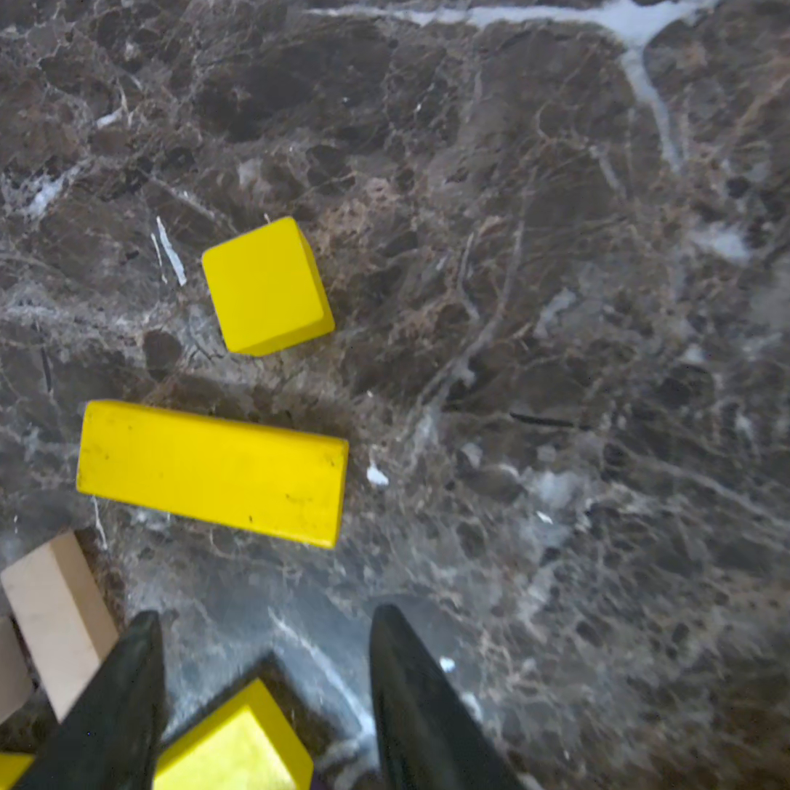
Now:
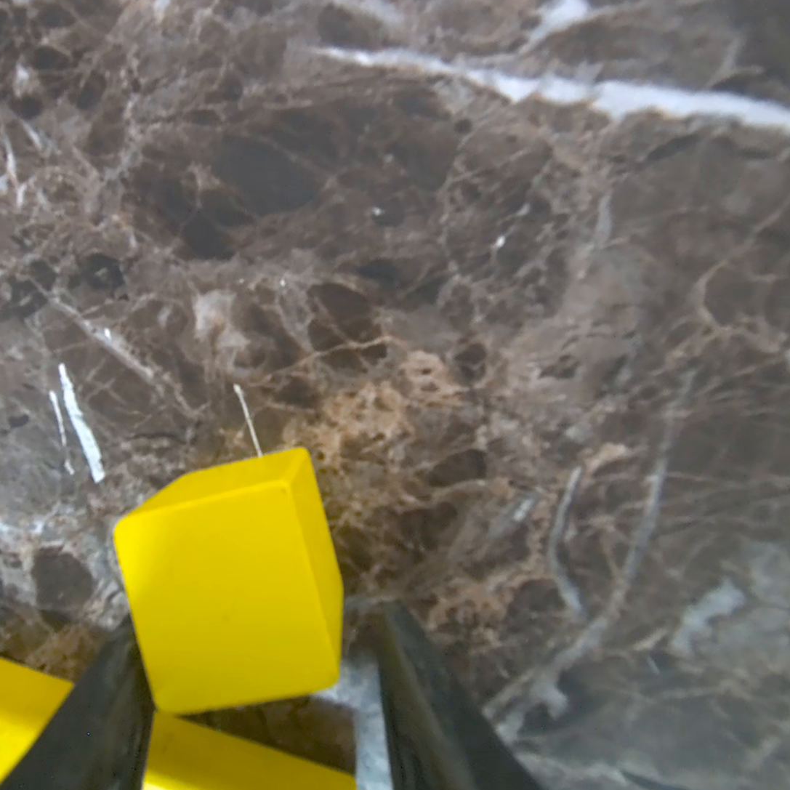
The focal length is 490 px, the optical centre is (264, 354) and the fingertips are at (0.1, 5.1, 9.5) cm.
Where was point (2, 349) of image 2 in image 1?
[121, 212]
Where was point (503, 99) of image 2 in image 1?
[415, 25]
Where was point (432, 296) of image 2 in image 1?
[380, 144]
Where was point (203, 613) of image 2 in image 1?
[251, 293]
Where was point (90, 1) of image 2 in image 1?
out of view
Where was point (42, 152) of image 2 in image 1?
[143, 91]
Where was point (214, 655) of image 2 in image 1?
[258, 314]
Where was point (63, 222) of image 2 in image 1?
[156, 131]
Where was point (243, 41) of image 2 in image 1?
[261, 11]
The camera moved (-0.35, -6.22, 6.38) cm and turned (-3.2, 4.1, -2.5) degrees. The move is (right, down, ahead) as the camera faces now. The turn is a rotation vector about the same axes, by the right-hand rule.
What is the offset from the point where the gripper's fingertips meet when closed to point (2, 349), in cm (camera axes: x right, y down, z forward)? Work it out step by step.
In image 1: (121, 212)
Lens distortion: small
Corrected for the turn = (121, 212) rotated by (3.2, -4.1, 2.5) degrees = (86, 171)
Disparity in y = 171 - 349 = -178 px
Pixels from centre = 171 - 354 = -183 px
Depth = (focal length * move down - pixels from centre * move ahead) / disparity = (490 * (-6.22) - (-183) * 6.38) / (-178) = (-3047.8 - (-1167.54)) / (-178) = -1880.26 / (-178) = 10.6 cm
Right of the camera = (x - centre x) * depth / focal length = (2 - 264) * 10.6 / 490 = -5.7 cm
Down from the camera = (y - centre y) * depth / focal length = (349 - 354) * 10.6 / 490 = -0.1 cm
Offset = (right, down, depth) - fingertips = (-5.7, -0.1, 10.6) - (0.1, 5.1, 9.5) = (-5.8, -5.2, 1.1) cm
Would closing now pinch that exact spot? no
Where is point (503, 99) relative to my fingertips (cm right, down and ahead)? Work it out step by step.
In image 1: (415, 25)
Lens distortion: small
Corrected for the turn = (415, 25) rotated by (3.2, -4.1, 2.5) degrees = (397, -2)
Disparity in x = 397 - 503 = -106 px
Pixels from centre = 397 - 264 = 133 px
Depth = (focal length * move right - pixels from centre * move ahead) / disparity = (490 * (-0.35) - 133 * 6.38) / (-106) = (-171.5 - 848.54) / (-106) = -1020.04 / (-106) = 9.6 cm
Right of the camera ~ 4.7 cm
Down from the camera ~ -4.7 cm
Offset = (right, down, depth) - fingertips = (4.7, -4.7, 9.6) - (0.1, 5.1, 9.5) = (4.6, -9.8, 0.1) cm
Would closing now pinch that exact spot? no
